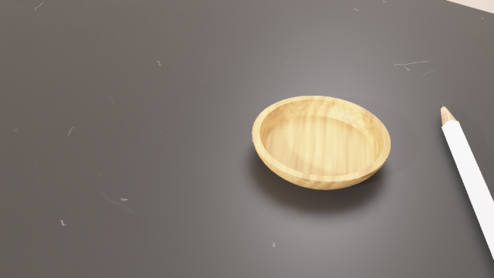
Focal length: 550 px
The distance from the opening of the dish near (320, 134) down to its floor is 0.8cm.
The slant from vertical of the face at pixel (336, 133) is 90°.
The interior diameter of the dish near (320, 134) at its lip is 5.8cm.
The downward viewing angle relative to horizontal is 39°.
